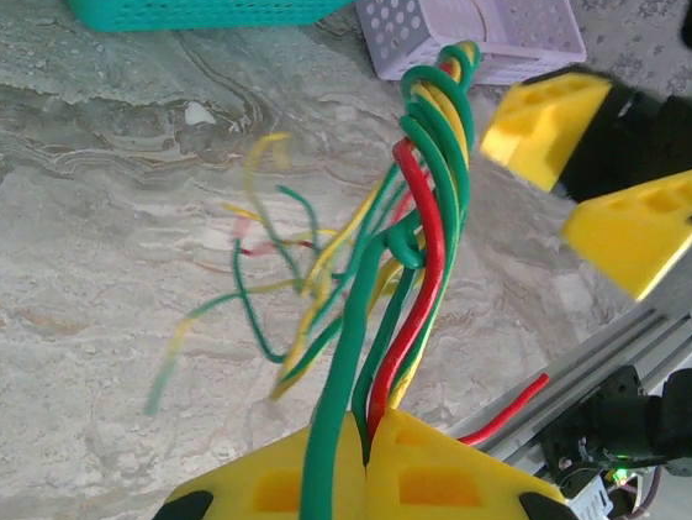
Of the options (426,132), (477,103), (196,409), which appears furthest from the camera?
(477,103)

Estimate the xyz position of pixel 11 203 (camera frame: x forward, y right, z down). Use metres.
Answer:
(0.273, -0.187, -0.032)

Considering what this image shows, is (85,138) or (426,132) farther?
(85,138)

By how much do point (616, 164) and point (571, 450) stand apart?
35.3cm

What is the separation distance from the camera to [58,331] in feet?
0.890

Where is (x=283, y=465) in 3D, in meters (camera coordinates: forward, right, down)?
(0.072, -0.009, 0.030)

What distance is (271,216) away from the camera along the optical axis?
14.21 inches

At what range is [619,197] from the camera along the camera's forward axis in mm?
164

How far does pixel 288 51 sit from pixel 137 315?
0.247 m

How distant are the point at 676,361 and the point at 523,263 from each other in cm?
33.2

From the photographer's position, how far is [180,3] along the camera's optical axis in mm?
298

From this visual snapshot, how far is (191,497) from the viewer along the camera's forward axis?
0.206ft

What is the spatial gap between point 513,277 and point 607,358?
180 mm

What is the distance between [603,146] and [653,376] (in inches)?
19.98

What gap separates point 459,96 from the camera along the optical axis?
8.9 cm

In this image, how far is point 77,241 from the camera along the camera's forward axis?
28.7 centimetres

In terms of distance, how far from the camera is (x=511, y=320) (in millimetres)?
483

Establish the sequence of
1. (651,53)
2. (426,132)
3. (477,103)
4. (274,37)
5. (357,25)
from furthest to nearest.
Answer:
(651,53), (477,103), (357,25), (274,37), (426,132)

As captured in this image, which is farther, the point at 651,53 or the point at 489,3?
the point at 651,53

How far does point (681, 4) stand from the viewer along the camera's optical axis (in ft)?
2.090

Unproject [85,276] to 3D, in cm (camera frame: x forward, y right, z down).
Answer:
(28.5, -15.2, 0.9)

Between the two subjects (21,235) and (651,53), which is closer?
(21,235)

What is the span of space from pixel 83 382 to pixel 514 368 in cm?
37.2
